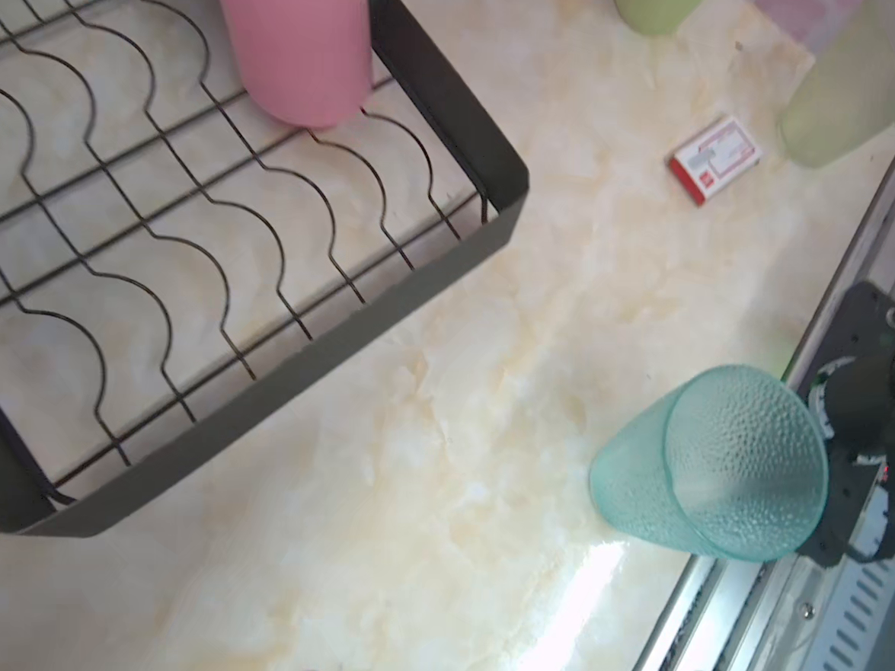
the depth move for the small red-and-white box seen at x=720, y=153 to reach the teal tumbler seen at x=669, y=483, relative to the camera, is closer
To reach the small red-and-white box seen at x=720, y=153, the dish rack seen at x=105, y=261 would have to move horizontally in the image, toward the right.
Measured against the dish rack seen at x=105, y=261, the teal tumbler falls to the right in the image.
